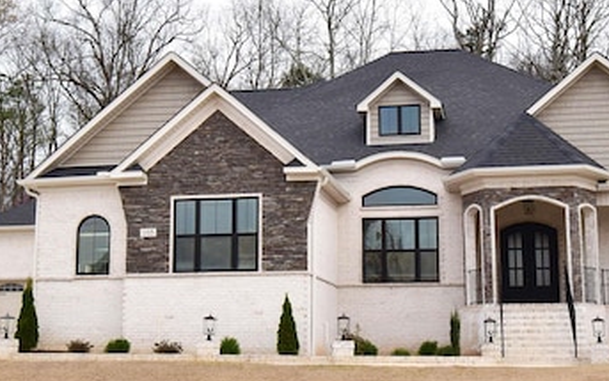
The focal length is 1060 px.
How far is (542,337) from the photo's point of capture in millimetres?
23149

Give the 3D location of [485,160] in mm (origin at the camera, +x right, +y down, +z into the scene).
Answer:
(4183, -694, 24354)

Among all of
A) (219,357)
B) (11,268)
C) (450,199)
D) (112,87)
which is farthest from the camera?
(112,87)

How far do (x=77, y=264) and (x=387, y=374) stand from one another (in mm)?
9524

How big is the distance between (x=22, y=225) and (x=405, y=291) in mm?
11984

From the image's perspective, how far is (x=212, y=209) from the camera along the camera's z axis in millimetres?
24857

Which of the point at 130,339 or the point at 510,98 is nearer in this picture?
the point at 130,339

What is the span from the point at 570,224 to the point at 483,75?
8395mm

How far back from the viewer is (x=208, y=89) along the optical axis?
971 inches

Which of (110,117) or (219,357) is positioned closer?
(219,357)

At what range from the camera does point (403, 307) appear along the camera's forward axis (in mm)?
26408

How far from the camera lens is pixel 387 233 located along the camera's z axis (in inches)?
1060

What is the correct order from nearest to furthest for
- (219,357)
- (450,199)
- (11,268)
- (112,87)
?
(219,357) → (450,199) → (11,268) → (112,87)

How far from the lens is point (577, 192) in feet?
79.0

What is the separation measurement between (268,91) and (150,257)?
984cm

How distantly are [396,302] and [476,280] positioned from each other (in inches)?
98.0

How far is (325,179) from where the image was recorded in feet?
80.5

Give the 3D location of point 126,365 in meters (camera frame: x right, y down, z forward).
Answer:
(-3.52, 3.50, 21.77)

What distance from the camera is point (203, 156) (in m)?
24.9

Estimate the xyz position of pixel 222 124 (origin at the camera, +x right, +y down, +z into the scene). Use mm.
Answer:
(-1883, -1528, 24888)

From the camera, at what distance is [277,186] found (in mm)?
24476

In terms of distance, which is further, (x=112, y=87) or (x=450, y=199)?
(x=112, y=87)

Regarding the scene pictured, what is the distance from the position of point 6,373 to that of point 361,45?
30590 millimetres
